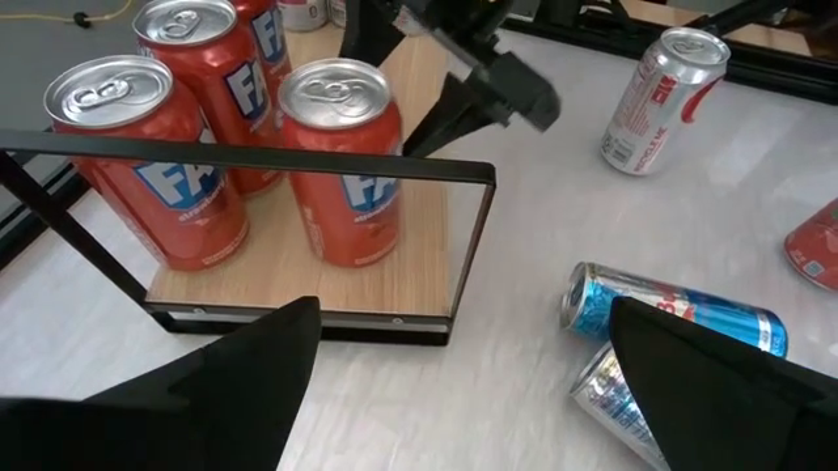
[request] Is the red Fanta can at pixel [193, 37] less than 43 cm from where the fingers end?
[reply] Yes.
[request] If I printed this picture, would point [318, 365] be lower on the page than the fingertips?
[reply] Yes.
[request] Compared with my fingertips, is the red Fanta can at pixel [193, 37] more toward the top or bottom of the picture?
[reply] Top.
